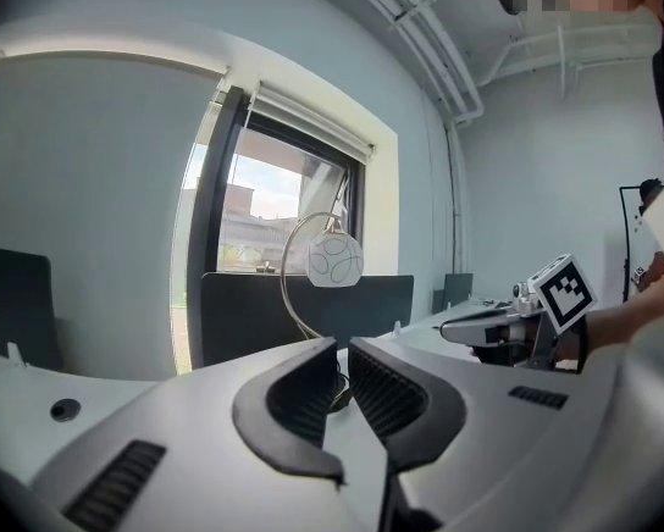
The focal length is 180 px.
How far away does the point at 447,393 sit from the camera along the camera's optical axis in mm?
50

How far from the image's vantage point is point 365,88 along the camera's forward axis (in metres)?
0.664

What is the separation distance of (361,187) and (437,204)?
0.665m

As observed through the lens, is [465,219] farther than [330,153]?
Yes

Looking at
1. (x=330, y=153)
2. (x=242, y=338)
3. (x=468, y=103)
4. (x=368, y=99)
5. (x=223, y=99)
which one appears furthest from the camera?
(x=468, y=103)

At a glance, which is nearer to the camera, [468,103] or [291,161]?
[291,161]

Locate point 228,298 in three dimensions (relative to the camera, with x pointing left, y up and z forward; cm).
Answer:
(21.7, -7.1, 36.3)

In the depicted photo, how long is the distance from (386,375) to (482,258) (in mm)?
2042

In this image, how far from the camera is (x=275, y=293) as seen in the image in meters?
0.423

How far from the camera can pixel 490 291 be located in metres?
1.456

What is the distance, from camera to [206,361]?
33.9 centimetres

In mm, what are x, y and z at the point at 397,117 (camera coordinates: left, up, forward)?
(-374, 856, 836)

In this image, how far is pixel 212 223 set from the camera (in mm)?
592

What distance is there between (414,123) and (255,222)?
121.2cm

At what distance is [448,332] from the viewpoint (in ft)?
0.692

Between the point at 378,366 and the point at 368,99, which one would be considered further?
the point at 368,99

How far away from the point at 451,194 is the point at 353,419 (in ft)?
6.066

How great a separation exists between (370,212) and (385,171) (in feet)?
0.794

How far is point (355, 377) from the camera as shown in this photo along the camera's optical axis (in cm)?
9.9

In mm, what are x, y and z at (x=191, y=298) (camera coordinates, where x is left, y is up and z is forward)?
(477, -117, 544)

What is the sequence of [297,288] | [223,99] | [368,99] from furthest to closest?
[368,99]
[223,99]
[297,288]

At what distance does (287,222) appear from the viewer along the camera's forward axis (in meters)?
0.911

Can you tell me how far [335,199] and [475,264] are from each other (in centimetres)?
153.8
